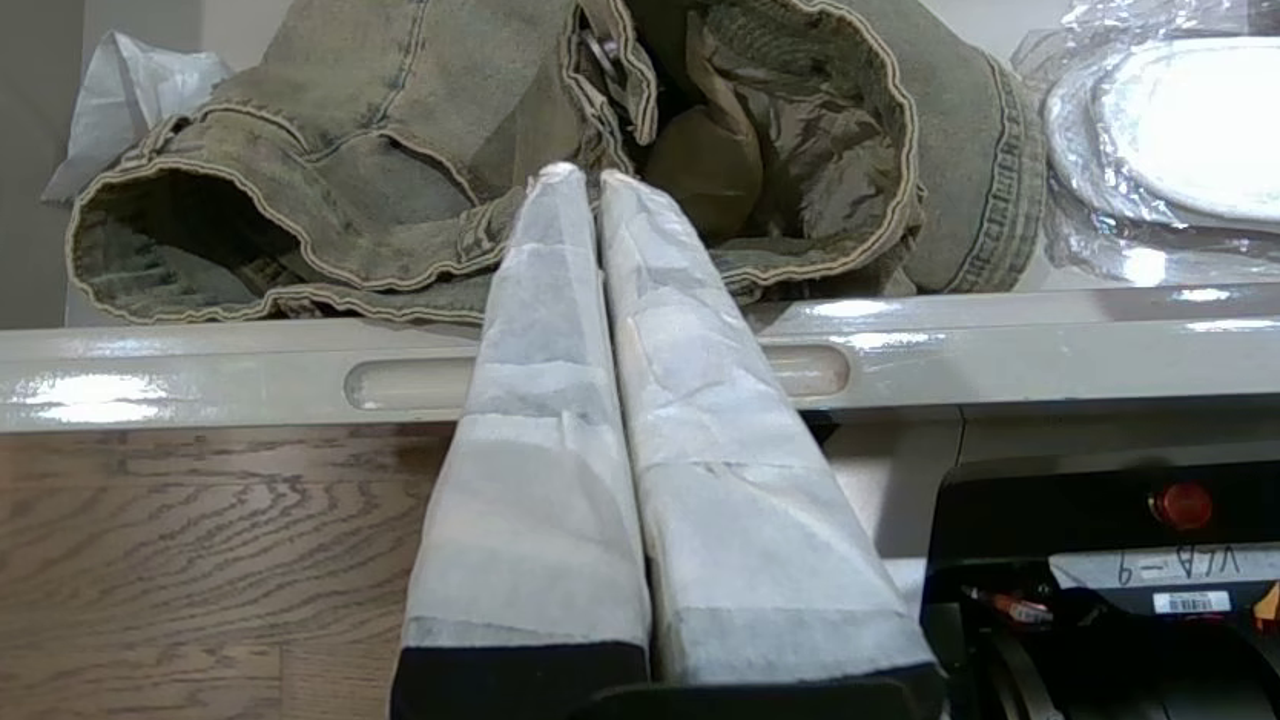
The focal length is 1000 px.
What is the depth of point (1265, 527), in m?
0.57
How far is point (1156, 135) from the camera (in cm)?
43.3
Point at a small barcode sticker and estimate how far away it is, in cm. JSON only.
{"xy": [1171, 601], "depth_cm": 57.0}
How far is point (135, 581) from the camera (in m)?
0.86
